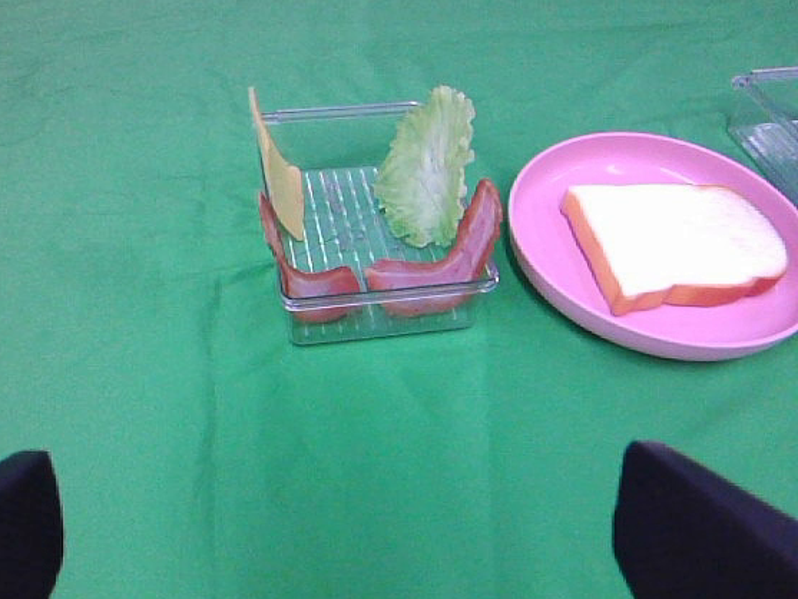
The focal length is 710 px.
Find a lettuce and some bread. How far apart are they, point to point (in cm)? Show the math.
Lettuce: at (420, 187), depth ≈ 49.5 cm
Bread: at (678, 244), depth ≈ 48.4 cm
Gap in the image plane ≈ 17.8 cm
Depth gap = 49.5 - 48.4 = 1.1 cm
Straight-line distance = sqrt(gap in the image plane^2 + depth gap^2) = sqrt(17.8^2 + 1.1^2) = 17.8 cm
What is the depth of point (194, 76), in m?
0.638
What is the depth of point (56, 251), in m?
0.493
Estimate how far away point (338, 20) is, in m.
0.712
